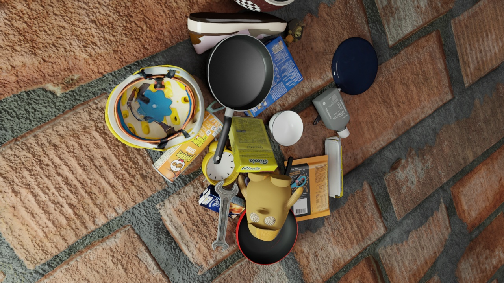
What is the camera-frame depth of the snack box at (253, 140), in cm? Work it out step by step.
Opposite edges: (253, 117), (253, 172)
True size parallel to the image plane ≈ 16.3 cm
Apparent size = 172 - 117 = 55 px
Focal length ≈ 360 px
Distance = focal length * true size / apparent size = 360 * 16.3 / 55 = 106.7 cm
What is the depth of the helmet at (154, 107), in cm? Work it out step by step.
Opposite edges: (105, 107), (204, 107)
True size parallel to the image plane ≈ 25.9 cm
Apparent size = 204 - 105 = 99 px
Distance = focal length * true size / apparent size = 360 * 25.9 / 99 = 94.2 cm
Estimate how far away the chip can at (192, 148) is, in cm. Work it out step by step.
Opposite edges: (160, 174), (217, 118)
True size parallel to the image plane ≈ 22.5 cm
Apparent size = sqrt((217 - 160)^2 + (174 - 118)^2) = 80 px
Distance = focal length * true size / apparent size = 360 * 22.5 / 80 = 101.2 cm
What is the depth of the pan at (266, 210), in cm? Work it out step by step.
Opposite edges: (291, 157), (257, 263)
True size parallel to the image plane ≈ 36.3 cm
Apparent size = sqrt((291 - 257)^2 + (263 - 157)^2) = 111 px
Distance = focal length * true size / apparent size = 360 * 36.3 / 111 = 117.7 cm
